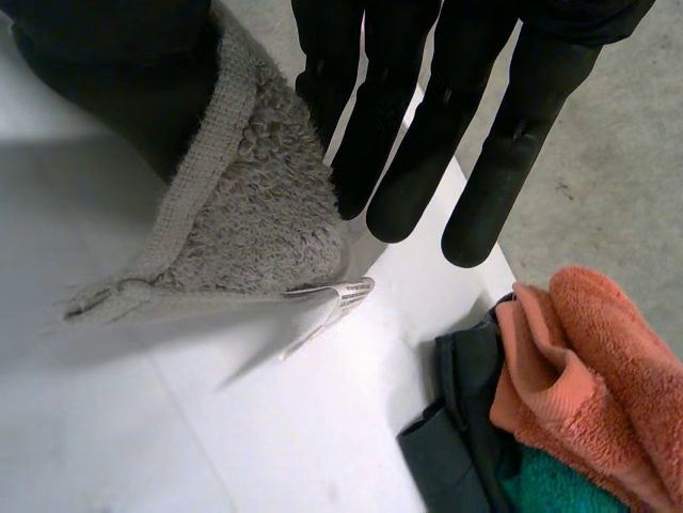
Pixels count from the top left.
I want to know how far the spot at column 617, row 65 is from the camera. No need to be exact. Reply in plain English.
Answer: I'd estimate 49 centimeters.
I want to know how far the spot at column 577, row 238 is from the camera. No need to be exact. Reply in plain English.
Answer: I'd estimate 56 centimeters.
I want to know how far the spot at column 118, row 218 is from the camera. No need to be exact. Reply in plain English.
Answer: I'd estimate 15 centimeters.
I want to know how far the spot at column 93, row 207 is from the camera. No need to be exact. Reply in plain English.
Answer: I'd estimate 14 centimeters.
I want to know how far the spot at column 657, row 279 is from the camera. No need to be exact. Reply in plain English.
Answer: I'd estimate 53 centimeters.
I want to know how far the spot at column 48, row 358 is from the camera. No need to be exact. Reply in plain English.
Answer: I'd estimate 11 centimeters.
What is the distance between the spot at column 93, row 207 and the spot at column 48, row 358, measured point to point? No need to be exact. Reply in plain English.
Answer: 5 centimeters
